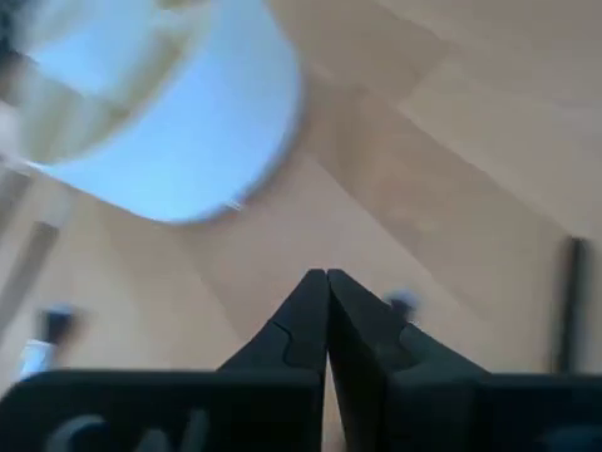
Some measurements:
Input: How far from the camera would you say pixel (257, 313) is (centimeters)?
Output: 23.4 cm.
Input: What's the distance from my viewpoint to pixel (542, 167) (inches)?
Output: 7.6 in.
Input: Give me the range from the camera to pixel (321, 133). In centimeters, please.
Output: 25.7 cm.
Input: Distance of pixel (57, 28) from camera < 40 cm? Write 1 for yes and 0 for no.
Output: 1
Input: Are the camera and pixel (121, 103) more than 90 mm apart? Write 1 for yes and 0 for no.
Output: 1
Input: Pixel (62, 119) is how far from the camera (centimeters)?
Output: 23.3 cm.
